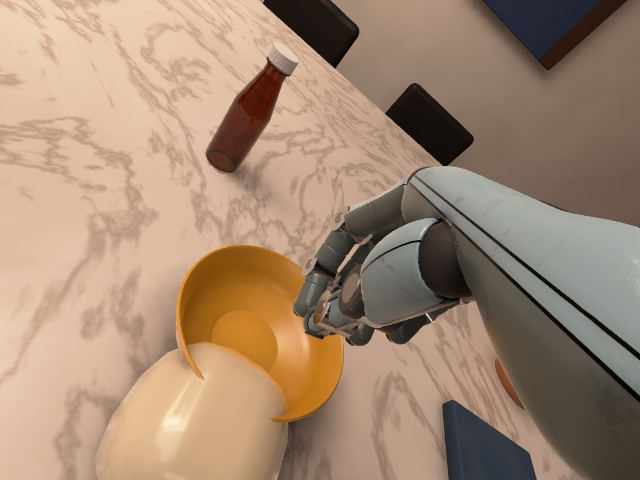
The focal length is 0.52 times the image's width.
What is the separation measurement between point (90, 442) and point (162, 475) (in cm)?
6.5

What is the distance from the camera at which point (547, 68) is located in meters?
1.583

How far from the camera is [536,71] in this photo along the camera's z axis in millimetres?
1642

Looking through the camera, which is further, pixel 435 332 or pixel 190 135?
pixel 435 332

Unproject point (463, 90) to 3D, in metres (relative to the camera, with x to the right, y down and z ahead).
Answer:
(0.732, -0.762, 1.749)

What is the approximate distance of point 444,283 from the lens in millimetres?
102

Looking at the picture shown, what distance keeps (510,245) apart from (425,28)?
6.286 feet

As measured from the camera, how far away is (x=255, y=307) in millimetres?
369

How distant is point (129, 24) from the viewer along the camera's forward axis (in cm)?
57.9

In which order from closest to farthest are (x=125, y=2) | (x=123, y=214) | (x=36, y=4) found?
(x=123, y=214), (x=36, y=4), (x=125, y=2)

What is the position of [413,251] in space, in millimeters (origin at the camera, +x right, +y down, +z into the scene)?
(29, 4, 107)

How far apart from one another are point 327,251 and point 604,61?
2.058 metres

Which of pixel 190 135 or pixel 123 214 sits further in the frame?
pixel 190 135

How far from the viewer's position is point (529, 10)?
147.8cm

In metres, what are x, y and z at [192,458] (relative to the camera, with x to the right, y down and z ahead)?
(-0.079, 0.135, 0.212)

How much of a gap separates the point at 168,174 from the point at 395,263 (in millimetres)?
386

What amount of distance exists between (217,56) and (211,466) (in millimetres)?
737

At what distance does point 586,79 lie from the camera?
161.9 centimetres

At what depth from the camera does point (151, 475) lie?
8.04 inches

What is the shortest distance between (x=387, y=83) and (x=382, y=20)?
28.4 cm

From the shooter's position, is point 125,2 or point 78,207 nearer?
point 78,207

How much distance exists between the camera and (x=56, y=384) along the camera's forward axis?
0.237 meters

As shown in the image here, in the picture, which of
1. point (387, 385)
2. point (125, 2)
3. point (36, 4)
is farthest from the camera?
point (125, 2)
